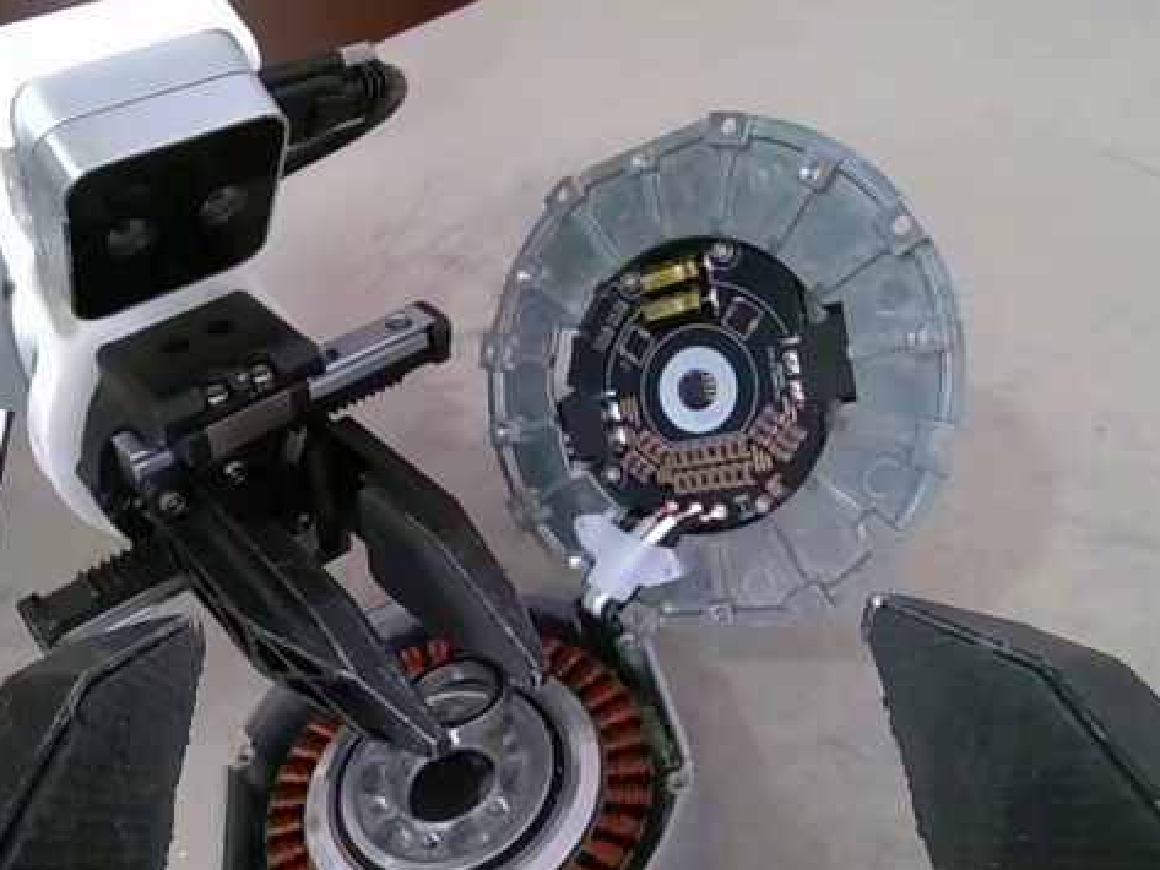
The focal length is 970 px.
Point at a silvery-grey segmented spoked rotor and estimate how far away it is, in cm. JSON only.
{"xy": [722, 354], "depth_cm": 17.3}
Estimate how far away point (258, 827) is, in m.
0.188
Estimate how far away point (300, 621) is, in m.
0.164
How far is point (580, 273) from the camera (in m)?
0.181
